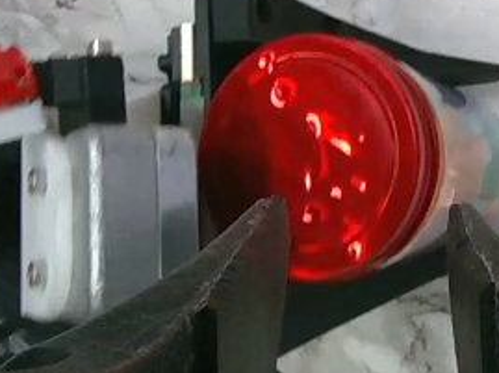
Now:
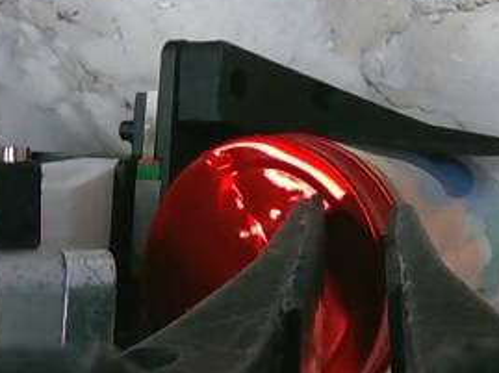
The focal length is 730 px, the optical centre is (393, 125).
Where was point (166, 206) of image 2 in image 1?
[216, 112]
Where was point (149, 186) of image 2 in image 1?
[193, 103]
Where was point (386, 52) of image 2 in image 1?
[375, 3]
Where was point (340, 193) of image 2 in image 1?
moved
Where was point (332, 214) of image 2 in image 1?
moved
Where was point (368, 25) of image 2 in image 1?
out of view
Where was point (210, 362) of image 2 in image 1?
on the gripper
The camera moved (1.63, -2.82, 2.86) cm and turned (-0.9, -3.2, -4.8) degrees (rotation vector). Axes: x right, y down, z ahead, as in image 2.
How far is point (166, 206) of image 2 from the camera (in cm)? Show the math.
In image 1: (216, 112)
Lens distortion: small
Corrected for the turn = (216, 112) rotated by (0.9, 3.2, 4.8) degrees = (261, 88)
Shift in y = 88 - 206 = -118 px
Pixels from centre = 88 - 125 = -37 px
Depth = (focal length * move down - pixels from centre * move ahead) / shift = (730 * (-2.82) - (-37) * 2.86) / (-118) = (-2058.6 - (-105.82)) / (-118) = -1952.78 / (-118) = 16.5 cm
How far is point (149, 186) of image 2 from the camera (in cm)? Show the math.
In image 1: (193, 103)
Lens distortion: small
Corrected for the turn = (193, 103) rotated by (0.9, 3.2, 4.8) degrees = (239, 77)
Shift in y = 77 - 186 = -109 px
Pixels from centre = 77 - 125 = -48 px
Depth = (focal length * move down - pixels from centre * move ahead) / shift = (730 * (-2.82) - (-48) * 2.86) / (-109) = (-2058.6 - (-137.28)) / (-109) = -1921.32 / (-109) = 17.6 cm
